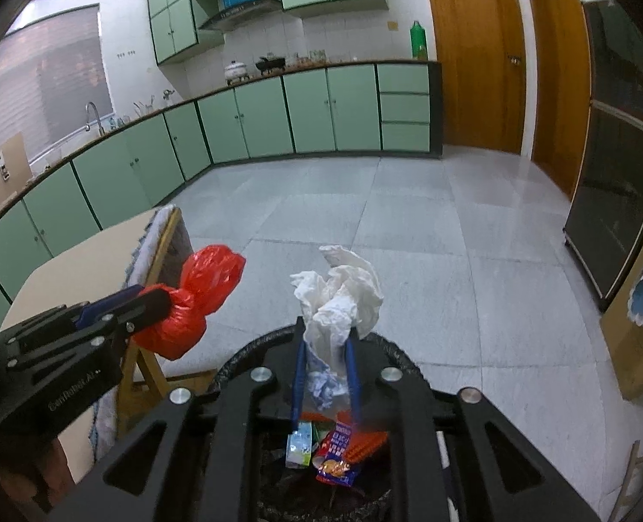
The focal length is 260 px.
Prompt: Is pixel 261,151 further away from the camera than pixel 348,322? Format: JSON
Response: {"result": true}

Prompt: Say whether pixel 173,230 sits closer to the lens than pixel 250,62 does. Format: JSON
Response: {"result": true}

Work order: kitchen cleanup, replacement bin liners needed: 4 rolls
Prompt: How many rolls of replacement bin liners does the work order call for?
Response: 4 rolls

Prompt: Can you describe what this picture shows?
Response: In a kitchen with green cabinets and a grey tiled floor, a gripper holds a crumpled white plastic item over a black-lined bin with wrappers in it, while another gripper at the left is by a red plastic bag.

Prompt: In the actual world, the black-lined trash bin seen at 237,366 is how far from pixel 173,230 (cm)? Format: JSON
Response: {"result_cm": 25.8}

Prompt: How far does the black-lined trash bin seen at 237,366 lie from the point of view of this shot (cm)? Format: JSON
Response: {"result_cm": 39.9}

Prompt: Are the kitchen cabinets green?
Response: Yes, the cabinets are green.

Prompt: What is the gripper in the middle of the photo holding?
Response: A crumpled white plastic bag or wrapper

